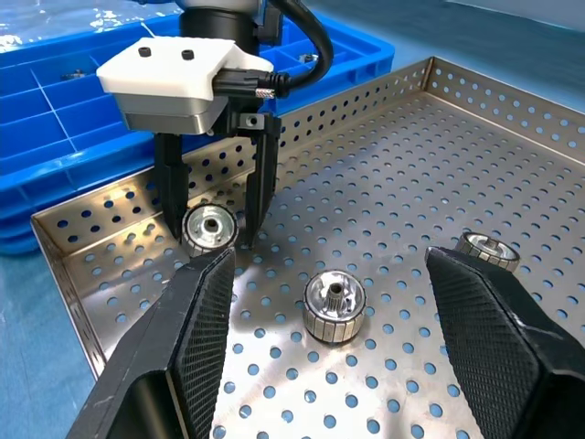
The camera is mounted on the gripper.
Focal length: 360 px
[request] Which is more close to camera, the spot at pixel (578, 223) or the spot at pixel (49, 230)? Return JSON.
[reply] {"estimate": "spot at pixel (49, 230)"}
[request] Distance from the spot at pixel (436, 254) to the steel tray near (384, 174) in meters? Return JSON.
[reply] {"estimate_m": 0.22}
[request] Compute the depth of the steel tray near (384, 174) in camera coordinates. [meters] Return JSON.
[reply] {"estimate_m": 0.31}
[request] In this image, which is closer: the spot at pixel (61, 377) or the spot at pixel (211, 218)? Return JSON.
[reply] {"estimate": "spot at pixel (61, 377)"}
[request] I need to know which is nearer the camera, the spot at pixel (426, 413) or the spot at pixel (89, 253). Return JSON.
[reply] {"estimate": "spot at pixel (426, 413)"}
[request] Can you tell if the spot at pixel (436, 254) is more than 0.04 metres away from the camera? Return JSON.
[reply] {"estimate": true}
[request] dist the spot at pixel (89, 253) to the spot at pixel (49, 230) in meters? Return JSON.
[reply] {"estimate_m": 0.03}
